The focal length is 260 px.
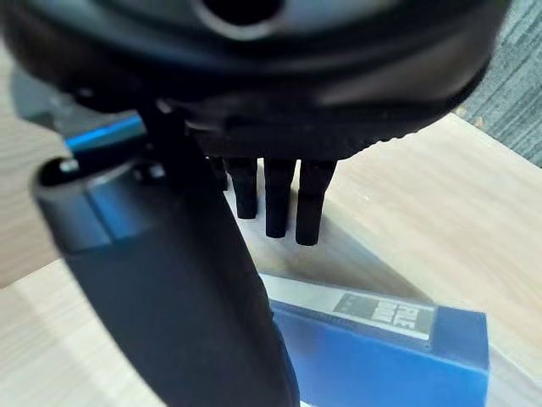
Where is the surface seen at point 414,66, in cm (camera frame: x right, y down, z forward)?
(2.9, -2.9, 5.4)

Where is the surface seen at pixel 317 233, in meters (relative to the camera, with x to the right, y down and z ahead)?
(0.024, 0.016, 0.149)

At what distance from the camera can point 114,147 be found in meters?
0.048

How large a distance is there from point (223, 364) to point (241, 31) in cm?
7.1

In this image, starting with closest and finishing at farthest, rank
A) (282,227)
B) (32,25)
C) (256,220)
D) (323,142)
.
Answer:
(32,25)
(323,142)
(282,227)
(256,220)

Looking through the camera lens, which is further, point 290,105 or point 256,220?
point 256,220

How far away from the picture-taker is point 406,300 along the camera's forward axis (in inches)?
4.76

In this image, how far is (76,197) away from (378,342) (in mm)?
106

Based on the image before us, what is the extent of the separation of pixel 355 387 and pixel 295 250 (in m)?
0.083

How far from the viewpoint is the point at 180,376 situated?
6.1 centimetres

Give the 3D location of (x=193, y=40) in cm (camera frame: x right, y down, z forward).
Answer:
(-1.5, -2.9, 4.6)

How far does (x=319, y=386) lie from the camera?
121 mm

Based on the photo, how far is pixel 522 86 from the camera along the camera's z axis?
42.8 centimetres

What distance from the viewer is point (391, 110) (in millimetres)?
65

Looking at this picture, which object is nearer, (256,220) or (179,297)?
(179,297)

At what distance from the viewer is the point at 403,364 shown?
0.094m

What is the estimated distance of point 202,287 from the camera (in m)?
0.054

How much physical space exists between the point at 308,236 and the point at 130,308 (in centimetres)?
10.9

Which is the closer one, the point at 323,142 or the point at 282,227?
the point at 323,142

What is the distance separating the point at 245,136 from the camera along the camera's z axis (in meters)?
0.074

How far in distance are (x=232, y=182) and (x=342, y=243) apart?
8.4cm

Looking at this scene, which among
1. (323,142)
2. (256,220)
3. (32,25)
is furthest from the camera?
(256,220)

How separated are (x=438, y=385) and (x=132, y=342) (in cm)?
10.1
